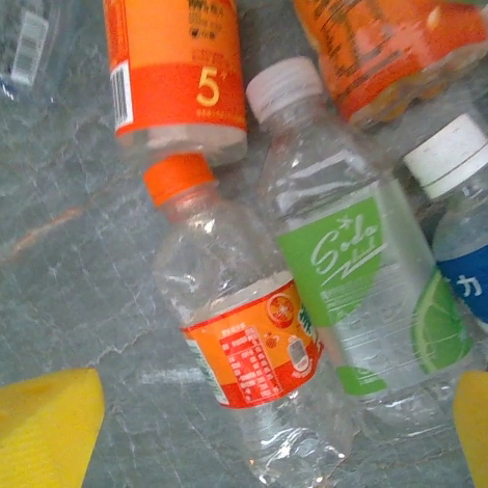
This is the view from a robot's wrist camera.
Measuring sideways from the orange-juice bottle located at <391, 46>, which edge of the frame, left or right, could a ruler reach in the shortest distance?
right
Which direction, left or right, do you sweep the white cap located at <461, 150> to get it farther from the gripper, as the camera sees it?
right
